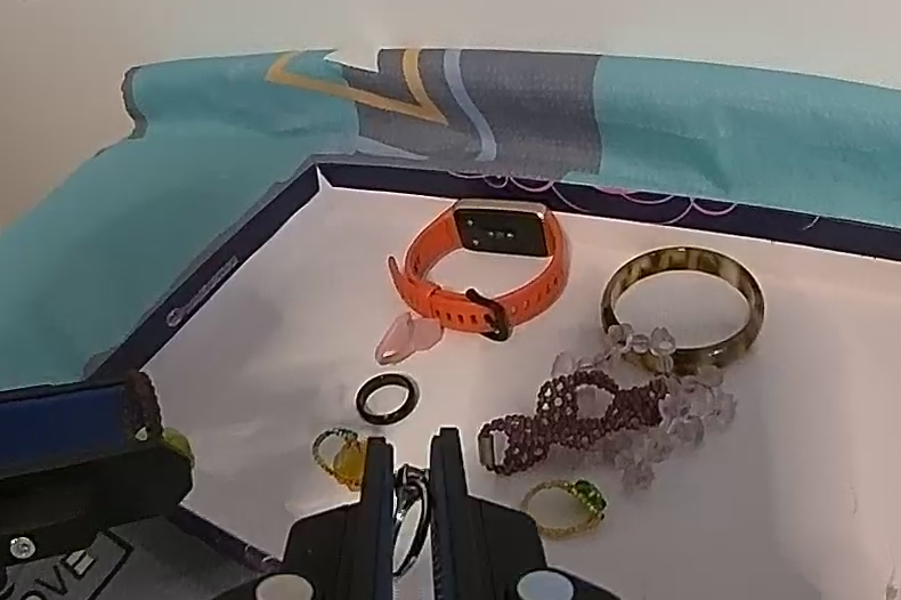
The orange watch is approximately 67 mm in width.
The z-distance from the camera to the orange watch is 286 mm.
